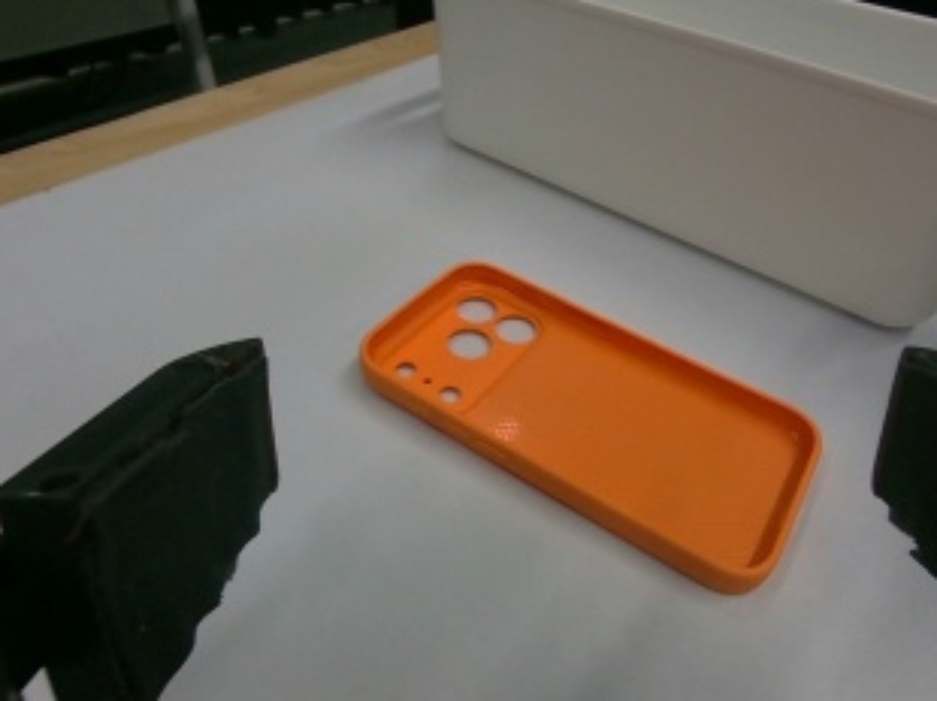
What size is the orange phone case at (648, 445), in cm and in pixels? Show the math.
True size ≈ 15.4 cm
Opposite edges: (390, 317), (793, 518)
Apparent size = √((793 - 390)² + (518 - 317)²) = 450 px
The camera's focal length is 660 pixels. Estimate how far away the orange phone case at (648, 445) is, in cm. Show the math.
Depth = focal length · true size / apparent size = 660 · 15.4 / 450 = 22.6 cm
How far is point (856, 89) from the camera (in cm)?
22.4
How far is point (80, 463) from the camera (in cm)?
6.0
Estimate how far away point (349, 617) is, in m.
0.177
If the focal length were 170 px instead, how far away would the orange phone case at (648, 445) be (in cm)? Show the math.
Depth = focal length · true size / apparent size = 170 · 15.4 / 450 = 5.8 cm
